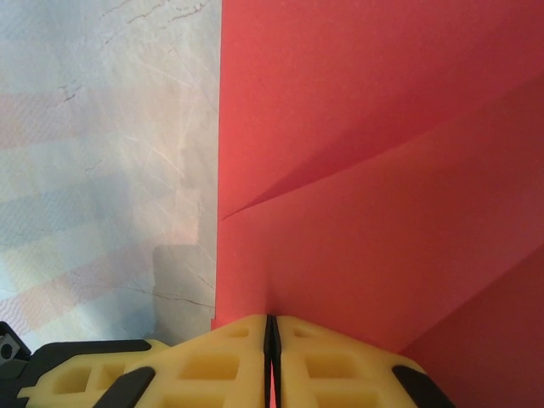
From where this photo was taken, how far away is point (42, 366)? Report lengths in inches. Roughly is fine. around 4 in
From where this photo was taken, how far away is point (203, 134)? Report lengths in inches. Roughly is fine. around 3 in
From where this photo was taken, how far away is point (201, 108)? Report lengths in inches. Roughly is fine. around 3 in
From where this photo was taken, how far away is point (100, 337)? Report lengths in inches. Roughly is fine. around 7 in
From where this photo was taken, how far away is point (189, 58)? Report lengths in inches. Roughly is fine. around 3 in
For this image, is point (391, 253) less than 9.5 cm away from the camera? yes
